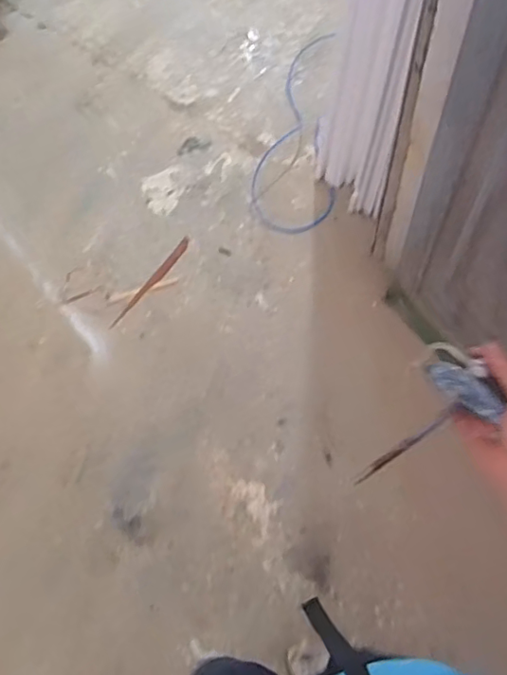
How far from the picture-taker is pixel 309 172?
2074mm

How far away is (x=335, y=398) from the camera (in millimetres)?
1724

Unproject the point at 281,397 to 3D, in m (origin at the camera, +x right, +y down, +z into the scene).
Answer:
(0.090, 0.188, 1.726)

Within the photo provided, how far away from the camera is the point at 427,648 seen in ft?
4.485

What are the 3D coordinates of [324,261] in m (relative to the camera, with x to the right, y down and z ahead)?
(0.244, -0.260, 1.884)

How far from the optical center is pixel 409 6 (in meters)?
1.360

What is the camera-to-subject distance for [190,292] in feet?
6.154

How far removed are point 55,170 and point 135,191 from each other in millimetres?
351

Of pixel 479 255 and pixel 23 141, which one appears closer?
pixel 479 255

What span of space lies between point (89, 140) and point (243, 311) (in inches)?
41.64

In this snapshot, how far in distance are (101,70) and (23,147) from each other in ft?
1.812

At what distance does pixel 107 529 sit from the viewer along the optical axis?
154.4 centimetres

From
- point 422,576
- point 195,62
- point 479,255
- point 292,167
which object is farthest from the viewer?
point 195,62

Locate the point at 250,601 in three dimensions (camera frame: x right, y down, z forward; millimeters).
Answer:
(-7, 696, 1435)

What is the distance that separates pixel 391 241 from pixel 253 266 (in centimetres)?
48.4

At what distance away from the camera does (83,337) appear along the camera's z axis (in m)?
1.815

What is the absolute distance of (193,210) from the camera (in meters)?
2.059

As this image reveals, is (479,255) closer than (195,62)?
Yes

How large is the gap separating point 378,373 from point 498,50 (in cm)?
99.4

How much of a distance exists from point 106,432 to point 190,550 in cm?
43.7

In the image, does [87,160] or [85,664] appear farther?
[87,160]

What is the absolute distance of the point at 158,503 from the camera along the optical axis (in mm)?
1567

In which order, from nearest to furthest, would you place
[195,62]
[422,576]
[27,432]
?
[422,576], [27,432], [195,62]
